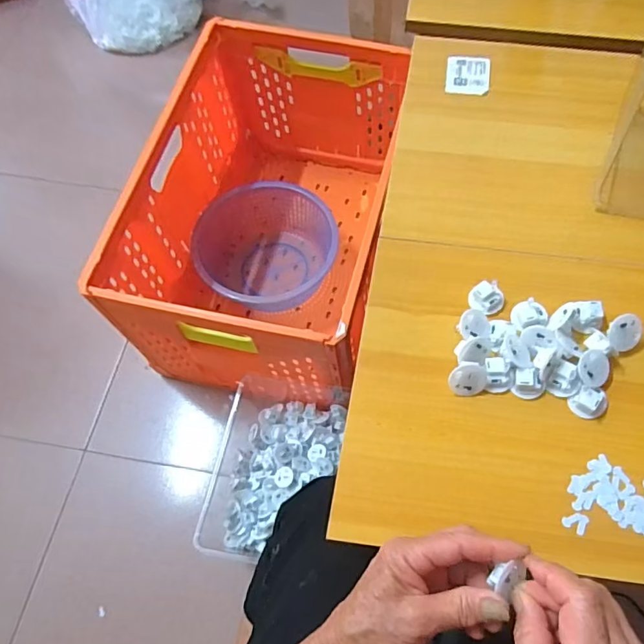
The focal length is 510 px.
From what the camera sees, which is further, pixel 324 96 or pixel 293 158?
pixel 293 158

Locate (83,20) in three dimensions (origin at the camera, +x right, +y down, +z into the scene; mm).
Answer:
(-561, -708, 1473)

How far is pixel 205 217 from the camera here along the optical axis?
108.1 cm

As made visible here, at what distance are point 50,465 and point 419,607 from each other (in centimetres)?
90.6

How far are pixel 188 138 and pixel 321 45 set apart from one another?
295mm

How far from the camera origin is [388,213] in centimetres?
53.5

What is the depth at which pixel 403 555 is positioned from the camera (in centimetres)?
30.6

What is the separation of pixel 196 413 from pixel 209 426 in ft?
0.12

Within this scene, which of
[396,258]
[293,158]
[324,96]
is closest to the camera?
[396,258]

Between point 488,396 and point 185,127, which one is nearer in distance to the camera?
point 488,396

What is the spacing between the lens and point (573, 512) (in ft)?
1.22

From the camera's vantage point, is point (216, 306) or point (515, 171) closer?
point (515, 171)

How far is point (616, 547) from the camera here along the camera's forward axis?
1.166 feet

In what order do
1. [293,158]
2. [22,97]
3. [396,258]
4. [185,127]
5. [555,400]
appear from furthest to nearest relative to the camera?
[22,97]
[293,158]
[185,127]
[396,258]
[555,400]

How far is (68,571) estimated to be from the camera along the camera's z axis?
0.89 metres

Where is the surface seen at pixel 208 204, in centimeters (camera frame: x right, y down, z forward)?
(-21.7, -22.1, 111.7)

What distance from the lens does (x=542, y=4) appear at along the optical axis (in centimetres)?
77.9

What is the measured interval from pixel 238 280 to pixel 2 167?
2.779ft

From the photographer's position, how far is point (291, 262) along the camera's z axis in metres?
1.14

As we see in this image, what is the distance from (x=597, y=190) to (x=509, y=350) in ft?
0.72

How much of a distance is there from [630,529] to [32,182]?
5.530 feet

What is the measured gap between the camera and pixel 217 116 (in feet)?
3.65

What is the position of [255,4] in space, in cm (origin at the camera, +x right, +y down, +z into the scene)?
(-15.8, -83.3, 158.4)
